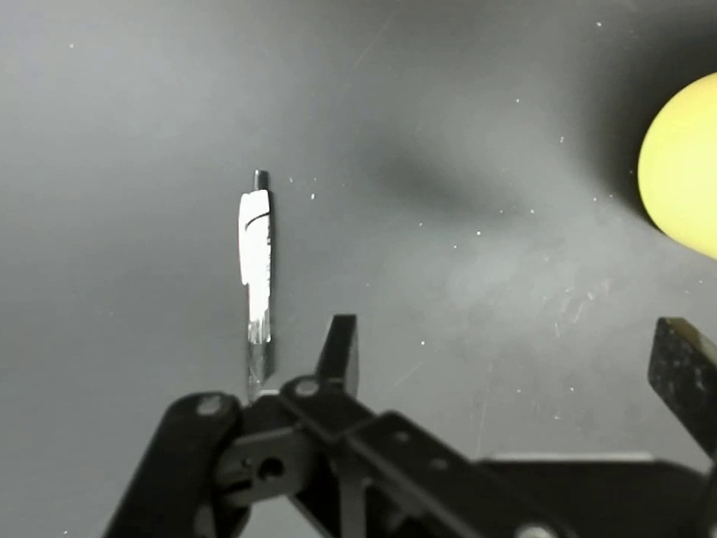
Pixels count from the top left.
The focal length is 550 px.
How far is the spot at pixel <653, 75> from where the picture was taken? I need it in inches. Maybe 10.1 in.
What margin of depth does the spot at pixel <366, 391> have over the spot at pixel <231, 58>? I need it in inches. 1.6 in behind.
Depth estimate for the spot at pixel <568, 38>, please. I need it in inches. 10.0 in from the camera.
